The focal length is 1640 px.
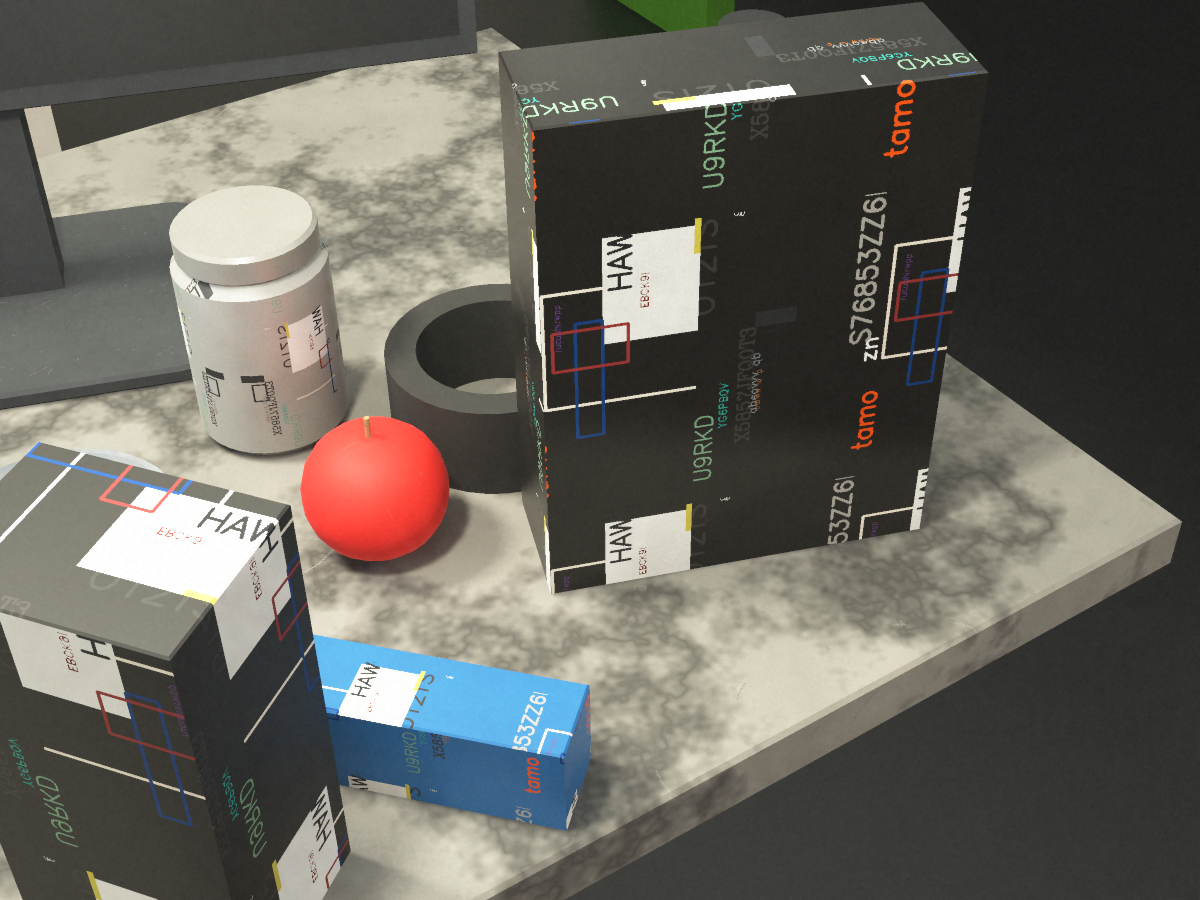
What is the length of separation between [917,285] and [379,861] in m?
0.308

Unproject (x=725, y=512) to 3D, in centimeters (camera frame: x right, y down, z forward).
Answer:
(5.5, 2.7, 71.7)

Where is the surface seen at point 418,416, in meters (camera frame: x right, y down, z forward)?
(-0.084, -0.016, 0.762)

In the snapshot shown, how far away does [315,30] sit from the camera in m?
0.830

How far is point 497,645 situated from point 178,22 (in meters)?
0.354

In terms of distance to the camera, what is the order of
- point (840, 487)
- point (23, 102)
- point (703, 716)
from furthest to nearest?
point (23, 102)
point (840, 487)
point (703, 716)

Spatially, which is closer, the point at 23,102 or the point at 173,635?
the point at 173,635

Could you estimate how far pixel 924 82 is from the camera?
0.604 meters

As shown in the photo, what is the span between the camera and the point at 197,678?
475 millimetres

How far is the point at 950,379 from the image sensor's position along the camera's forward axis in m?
0.841

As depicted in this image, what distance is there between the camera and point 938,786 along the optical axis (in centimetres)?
171.5

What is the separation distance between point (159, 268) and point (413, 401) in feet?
0.763

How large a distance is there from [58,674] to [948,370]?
0.509 metres

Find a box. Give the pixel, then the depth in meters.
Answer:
[733, 283], 0.640 meters

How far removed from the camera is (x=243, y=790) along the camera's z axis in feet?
1.706

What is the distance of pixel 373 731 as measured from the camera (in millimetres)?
616

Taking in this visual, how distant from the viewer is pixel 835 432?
0.703m
